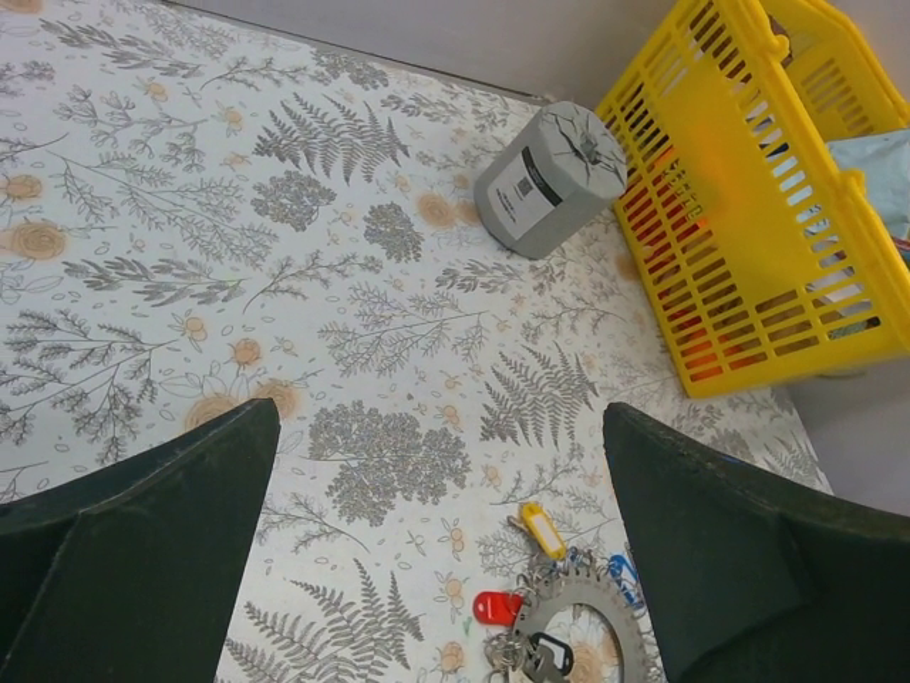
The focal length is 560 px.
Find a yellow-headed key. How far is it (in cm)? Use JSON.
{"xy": [535, 518], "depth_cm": 44.5}
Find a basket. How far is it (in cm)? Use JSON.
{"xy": [775, 276], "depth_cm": 51.6}
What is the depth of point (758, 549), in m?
0.076
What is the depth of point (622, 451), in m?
0.133
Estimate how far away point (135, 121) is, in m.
0.412
